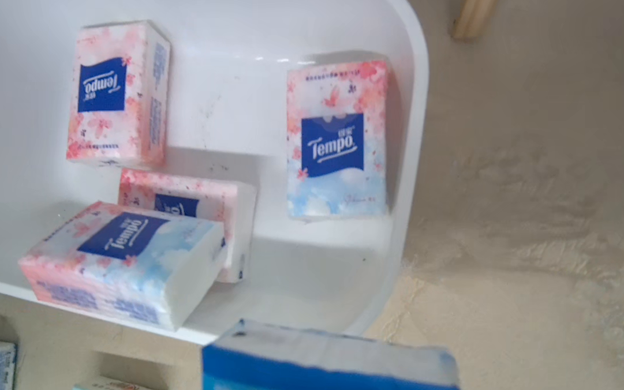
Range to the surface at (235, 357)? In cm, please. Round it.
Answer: 7 cm
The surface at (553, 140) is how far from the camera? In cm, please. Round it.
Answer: 21 cm
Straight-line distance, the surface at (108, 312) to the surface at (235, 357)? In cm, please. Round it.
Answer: 14 cm
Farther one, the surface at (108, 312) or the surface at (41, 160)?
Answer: The surface at (41, 160)
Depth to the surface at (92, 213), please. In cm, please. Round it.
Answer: 20 cm
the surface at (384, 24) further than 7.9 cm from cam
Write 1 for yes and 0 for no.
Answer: 1
